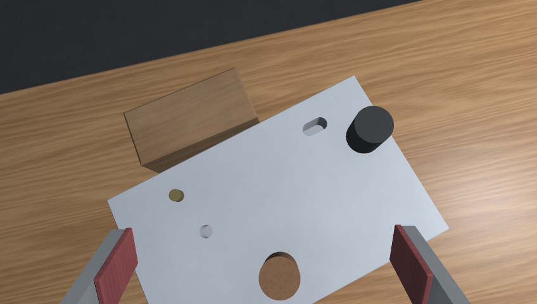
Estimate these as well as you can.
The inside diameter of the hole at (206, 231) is 8 millimeters.
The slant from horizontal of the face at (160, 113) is 0°.
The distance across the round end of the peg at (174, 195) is 7 millimeters.
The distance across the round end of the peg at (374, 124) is 21 millimeters.
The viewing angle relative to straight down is 13°.
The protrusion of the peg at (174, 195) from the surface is 7 millimeters.
